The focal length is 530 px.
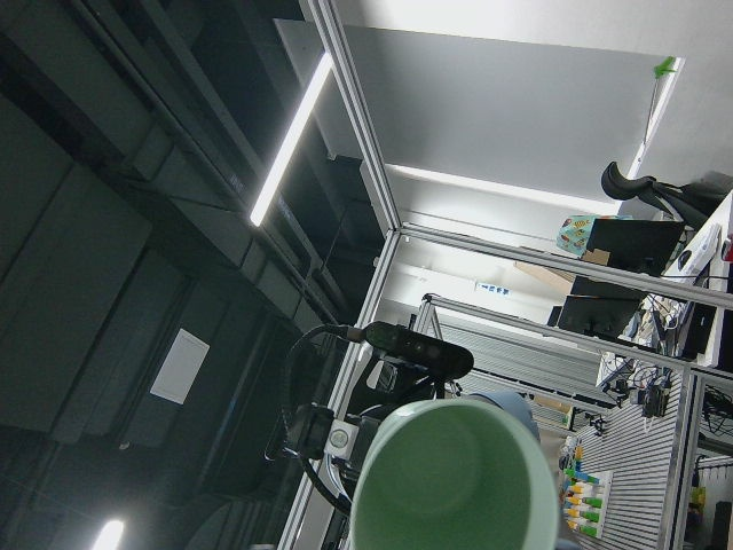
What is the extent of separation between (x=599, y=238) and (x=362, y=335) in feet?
6.251

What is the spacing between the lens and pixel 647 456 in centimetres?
192.8

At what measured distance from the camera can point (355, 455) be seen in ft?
0.814

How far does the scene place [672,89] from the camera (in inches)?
122.72

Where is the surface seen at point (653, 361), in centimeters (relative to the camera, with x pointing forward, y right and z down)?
(182.0, 98.8, 30.5)

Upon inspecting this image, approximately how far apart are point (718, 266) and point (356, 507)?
2.154m

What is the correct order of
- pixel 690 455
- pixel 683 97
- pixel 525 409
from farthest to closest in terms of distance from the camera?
pixel 683 97 → pixel 690 455 → pixel 525 409

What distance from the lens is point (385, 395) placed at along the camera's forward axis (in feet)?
1.328

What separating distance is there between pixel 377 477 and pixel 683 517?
1813mm

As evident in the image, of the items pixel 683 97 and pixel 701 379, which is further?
pixel 683 97

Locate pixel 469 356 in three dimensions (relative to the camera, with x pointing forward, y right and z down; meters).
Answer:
(0.396, 0.077, 0.063)

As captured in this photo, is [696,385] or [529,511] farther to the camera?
[696,385]

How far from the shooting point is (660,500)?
1685 millimetres

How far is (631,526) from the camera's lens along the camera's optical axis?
1.909m

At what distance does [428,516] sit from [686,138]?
12.764ft

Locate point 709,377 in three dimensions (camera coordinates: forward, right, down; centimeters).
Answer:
(172.8, 112.5, 34.3)

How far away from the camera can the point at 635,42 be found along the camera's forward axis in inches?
115.33

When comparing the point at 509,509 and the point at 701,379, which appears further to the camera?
the point at 701,379

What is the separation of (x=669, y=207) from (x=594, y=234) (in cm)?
79.7

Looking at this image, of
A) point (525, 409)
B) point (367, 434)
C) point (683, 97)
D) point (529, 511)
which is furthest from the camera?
point (683, 97)

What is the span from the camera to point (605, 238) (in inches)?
81.14

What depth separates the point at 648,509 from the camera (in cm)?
177.3

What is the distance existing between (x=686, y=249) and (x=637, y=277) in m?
1.276
